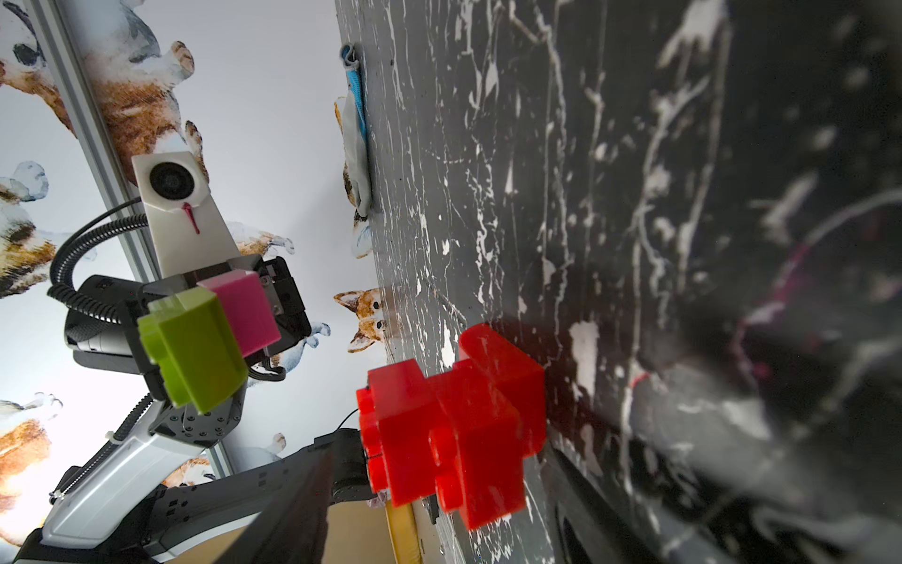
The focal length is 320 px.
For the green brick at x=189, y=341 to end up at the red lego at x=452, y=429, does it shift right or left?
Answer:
Right.
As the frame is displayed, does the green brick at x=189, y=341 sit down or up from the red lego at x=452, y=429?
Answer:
Up.
